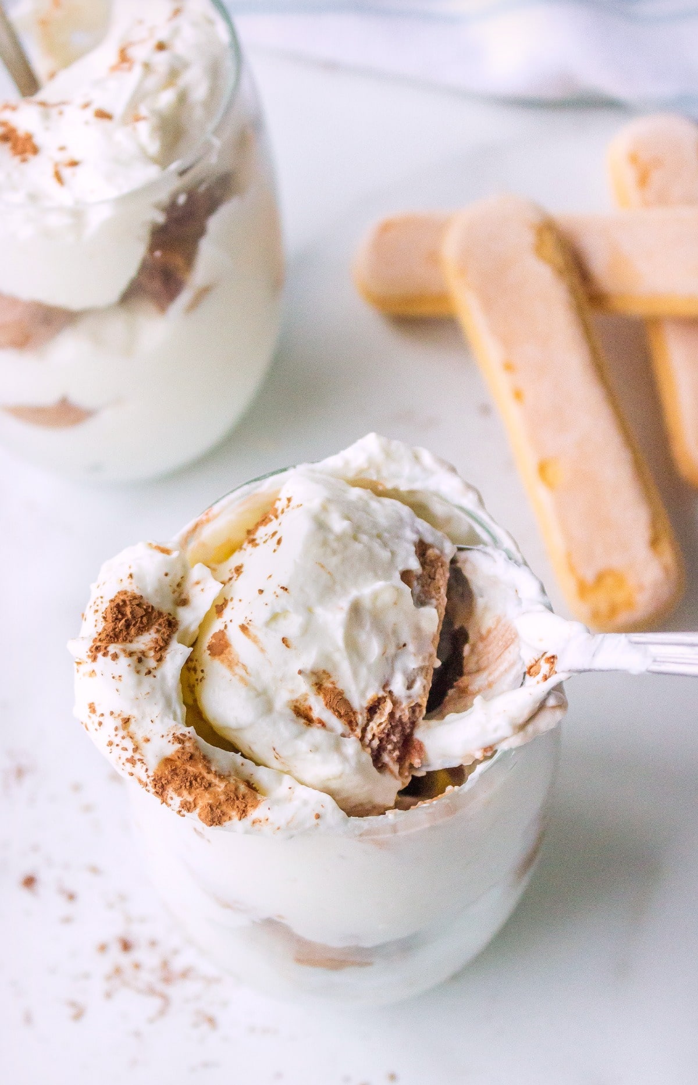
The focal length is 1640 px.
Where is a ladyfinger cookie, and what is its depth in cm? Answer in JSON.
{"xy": [562, 415], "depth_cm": 39.6}
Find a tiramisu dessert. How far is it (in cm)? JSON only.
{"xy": [331, 722], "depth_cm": 27.5}
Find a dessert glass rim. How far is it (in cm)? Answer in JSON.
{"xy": [448, 795], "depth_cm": 26.7}
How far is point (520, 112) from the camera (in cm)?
48.6
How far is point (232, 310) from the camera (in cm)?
38.0
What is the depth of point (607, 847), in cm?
36.8
